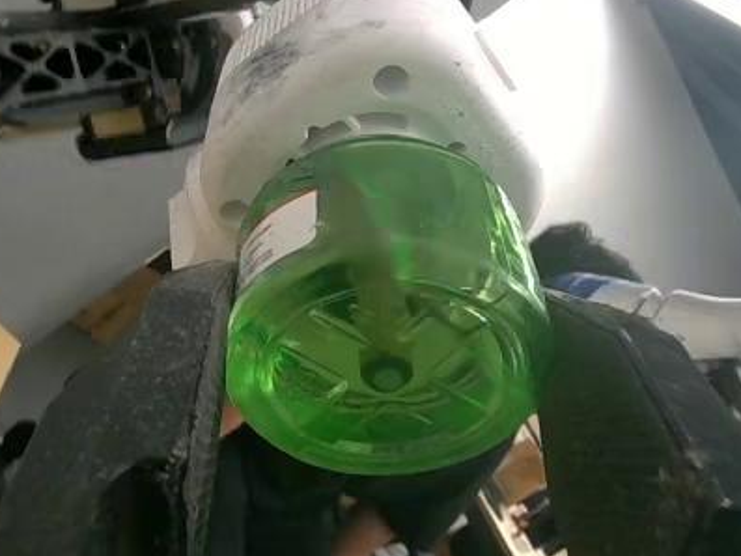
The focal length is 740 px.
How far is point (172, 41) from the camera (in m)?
0.209
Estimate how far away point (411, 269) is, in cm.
8.7
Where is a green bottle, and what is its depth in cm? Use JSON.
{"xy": [391, 349], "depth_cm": 9.4}
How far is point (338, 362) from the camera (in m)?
0.097
